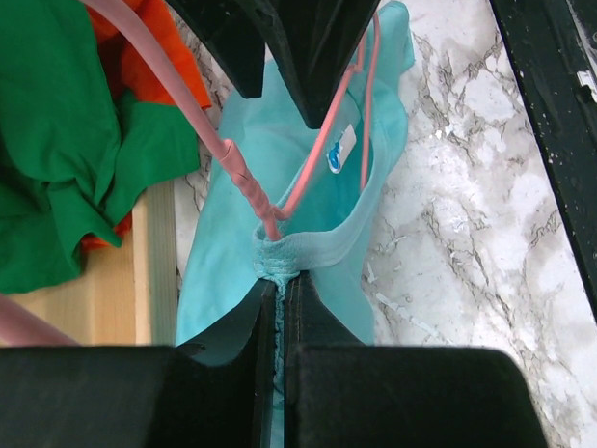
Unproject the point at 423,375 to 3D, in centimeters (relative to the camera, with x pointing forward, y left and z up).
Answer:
(3.2, -1.1, -1.3)

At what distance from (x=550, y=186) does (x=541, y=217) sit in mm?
30

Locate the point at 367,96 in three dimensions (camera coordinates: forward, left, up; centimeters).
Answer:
(27.0, -4.9, 9.1)

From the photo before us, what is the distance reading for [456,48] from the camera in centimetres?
38.8

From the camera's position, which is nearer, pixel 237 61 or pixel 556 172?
pixel 237 61

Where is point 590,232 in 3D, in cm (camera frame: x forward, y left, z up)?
(32.5, -25.7, -0.7)

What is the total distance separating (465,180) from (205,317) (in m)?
0.273

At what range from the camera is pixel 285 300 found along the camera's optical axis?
11.2 cm

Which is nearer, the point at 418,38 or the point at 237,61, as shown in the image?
the point at 237,61

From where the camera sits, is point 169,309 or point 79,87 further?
point 169,309

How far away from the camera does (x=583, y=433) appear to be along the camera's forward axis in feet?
0.965

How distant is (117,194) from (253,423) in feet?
1.192

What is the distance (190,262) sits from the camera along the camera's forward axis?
0.361 metres

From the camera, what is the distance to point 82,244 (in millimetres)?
399

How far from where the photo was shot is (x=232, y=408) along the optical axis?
0.052 metres

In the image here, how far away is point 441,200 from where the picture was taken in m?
0.358

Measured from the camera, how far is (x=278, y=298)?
0.373 ft

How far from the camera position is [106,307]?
39.9 cm

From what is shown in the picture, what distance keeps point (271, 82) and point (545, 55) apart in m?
0.270

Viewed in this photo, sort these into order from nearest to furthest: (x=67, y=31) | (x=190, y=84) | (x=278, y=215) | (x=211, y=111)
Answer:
(x=278, y=215) < (x=67, y=31) < (x=190, y=84) < (x=211, y=111)

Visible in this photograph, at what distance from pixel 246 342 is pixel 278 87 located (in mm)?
322

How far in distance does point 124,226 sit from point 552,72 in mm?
455

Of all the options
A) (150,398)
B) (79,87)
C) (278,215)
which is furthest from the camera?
(79,87)
